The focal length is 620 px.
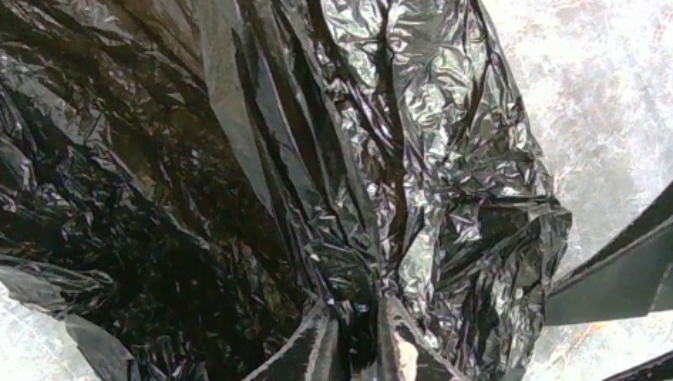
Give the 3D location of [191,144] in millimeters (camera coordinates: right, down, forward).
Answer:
(-46, -14, 201)

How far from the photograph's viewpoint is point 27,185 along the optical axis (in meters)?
0.215

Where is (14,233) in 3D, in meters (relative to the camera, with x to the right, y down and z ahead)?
(-0.109, 0.015, 0.212)

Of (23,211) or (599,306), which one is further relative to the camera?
(599,306)

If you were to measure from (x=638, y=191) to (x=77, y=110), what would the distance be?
0.298 meters

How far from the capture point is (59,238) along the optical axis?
21.3 cm

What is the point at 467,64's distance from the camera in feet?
0.562

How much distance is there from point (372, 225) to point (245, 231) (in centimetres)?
6.3

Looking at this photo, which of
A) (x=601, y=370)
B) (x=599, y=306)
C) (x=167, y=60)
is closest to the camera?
(x=167, y=60)

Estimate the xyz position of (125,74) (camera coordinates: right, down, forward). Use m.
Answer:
(-0.068, -0.037, 0.207)

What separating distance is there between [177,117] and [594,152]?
9.44 inches

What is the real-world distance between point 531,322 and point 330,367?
0.358 ft

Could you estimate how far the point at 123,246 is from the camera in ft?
0.699

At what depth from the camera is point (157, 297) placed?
0.700 ft

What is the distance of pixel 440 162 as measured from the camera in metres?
0.162

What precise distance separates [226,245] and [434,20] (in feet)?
0.308

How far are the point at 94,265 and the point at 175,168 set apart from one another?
1.80 inches

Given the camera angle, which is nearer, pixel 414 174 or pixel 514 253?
pixel 414 174

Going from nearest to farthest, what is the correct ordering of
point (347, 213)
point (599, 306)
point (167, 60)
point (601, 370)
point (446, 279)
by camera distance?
point (347, 213) → point (446, 279) → point (167, 60) → point (599, 306) → point (601, 370)

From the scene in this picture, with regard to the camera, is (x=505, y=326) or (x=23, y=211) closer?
(x=505, y=326)

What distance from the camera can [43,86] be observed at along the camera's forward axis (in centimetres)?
21.1

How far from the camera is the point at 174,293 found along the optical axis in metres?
0.212

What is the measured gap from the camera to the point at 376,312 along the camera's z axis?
14.2cm
